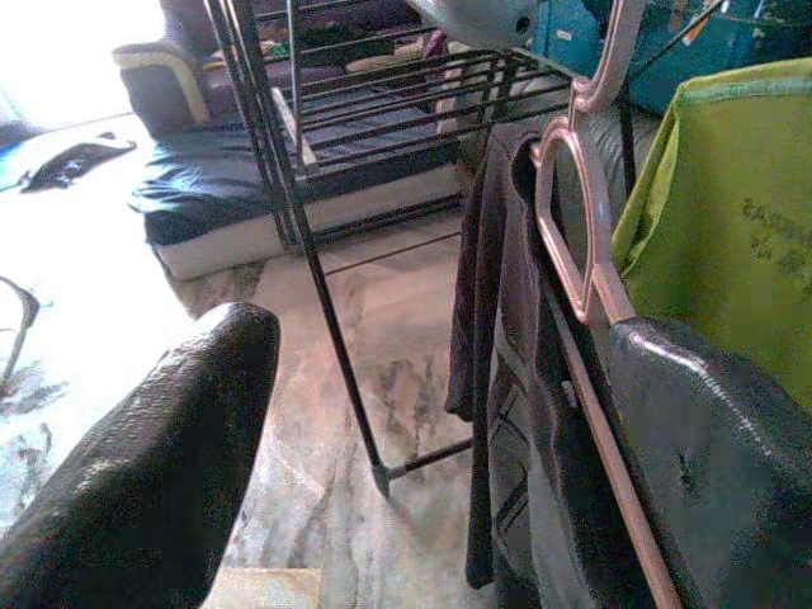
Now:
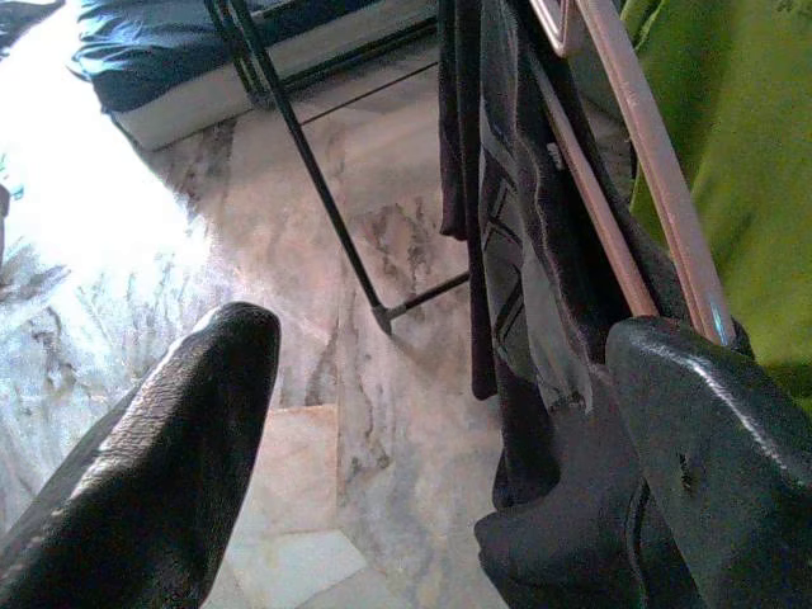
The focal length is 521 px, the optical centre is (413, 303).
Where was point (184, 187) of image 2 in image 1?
hidden
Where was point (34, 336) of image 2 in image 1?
[20, 453]
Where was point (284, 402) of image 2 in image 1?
[265, 561]
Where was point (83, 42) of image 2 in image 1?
[145, 184]
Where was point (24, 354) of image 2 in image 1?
[5, 471]
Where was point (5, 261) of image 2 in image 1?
[16, 371]
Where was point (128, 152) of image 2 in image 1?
[160, 280]
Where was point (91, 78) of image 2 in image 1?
[145, 214]
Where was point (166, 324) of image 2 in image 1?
hidden
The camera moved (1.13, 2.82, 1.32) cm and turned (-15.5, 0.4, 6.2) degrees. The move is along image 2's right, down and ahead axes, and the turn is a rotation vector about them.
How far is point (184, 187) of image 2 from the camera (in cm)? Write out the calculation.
In image 1: hidden, so can't triangulate
Depth: about 122.3 cm
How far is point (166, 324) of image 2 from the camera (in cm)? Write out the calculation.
In image 1: hidden, so can't triangulate
Depth: about 102.0 cm
